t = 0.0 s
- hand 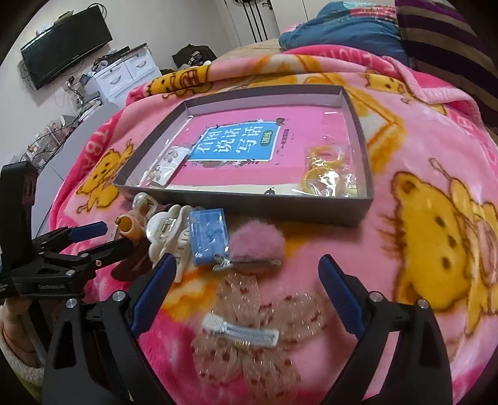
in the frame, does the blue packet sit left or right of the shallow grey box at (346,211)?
Left
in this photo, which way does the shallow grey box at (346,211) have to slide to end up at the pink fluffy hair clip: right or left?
Left
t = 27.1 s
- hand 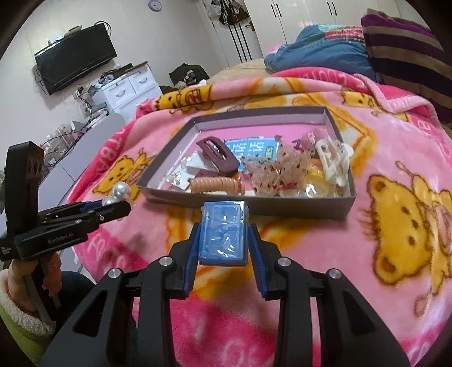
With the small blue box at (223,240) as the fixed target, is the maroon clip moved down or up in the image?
Down
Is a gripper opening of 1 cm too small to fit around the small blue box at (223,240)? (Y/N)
Y
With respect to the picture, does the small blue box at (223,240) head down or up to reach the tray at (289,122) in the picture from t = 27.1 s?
Up
